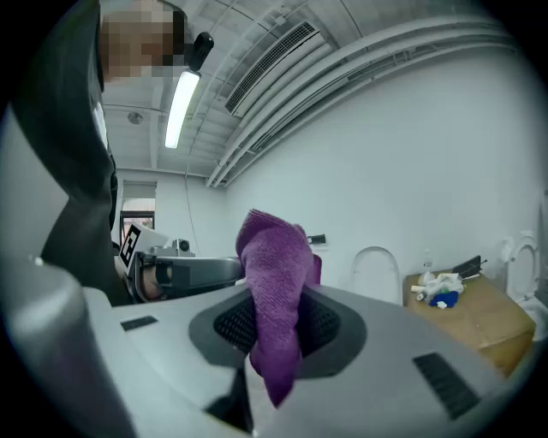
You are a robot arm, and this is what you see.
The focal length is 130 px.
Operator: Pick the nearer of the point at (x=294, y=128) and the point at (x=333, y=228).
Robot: The point at (x=333, y=228) is closest.
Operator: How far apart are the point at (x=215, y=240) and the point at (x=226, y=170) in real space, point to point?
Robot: I get 4.7 ft.
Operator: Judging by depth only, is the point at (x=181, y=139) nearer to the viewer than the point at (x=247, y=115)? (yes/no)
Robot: No.
